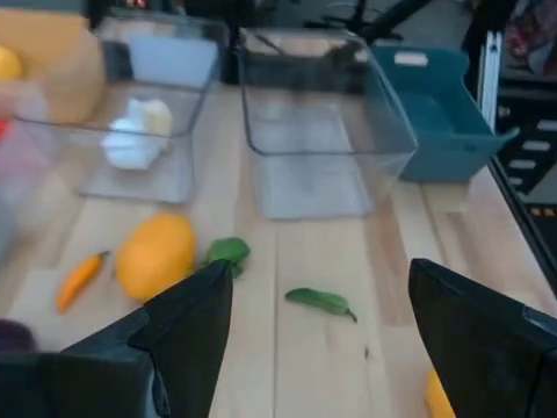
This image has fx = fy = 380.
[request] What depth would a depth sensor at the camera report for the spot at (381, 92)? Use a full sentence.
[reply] The spot at (381, 92) appears at a camera distance of 0.426 meters.
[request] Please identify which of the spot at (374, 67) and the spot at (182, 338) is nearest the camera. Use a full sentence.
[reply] In this photo, of the spot at (374, 67) and the spot at (182, 338), the one closer to the camera is the spot at (182, 338).
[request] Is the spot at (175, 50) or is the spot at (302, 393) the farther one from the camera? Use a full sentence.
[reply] As for the spot at (175, 50) and the spot at (302, 393), the farther away is the spot at (175, 50).
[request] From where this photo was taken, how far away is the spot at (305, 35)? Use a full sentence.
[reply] The camera is separated from the spot at (305, 35) by 0.494 meters.
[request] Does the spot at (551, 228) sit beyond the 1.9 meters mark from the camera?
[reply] No.
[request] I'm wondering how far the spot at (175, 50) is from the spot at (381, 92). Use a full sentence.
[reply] The 3D distance between the spot at (381, 92) and the spot at (175, 50) comes to 0.270 meters.
